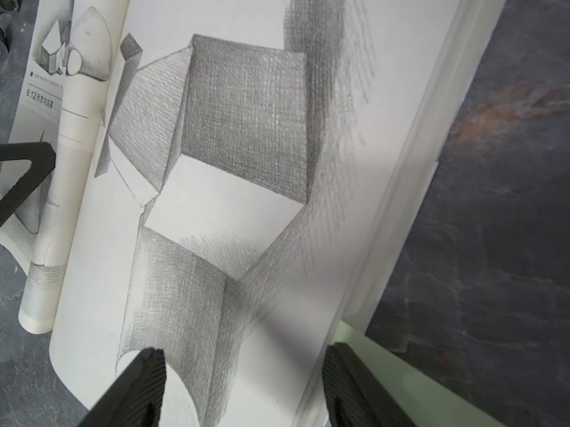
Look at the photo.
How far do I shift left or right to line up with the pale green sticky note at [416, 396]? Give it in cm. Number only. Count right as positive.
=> 5.9
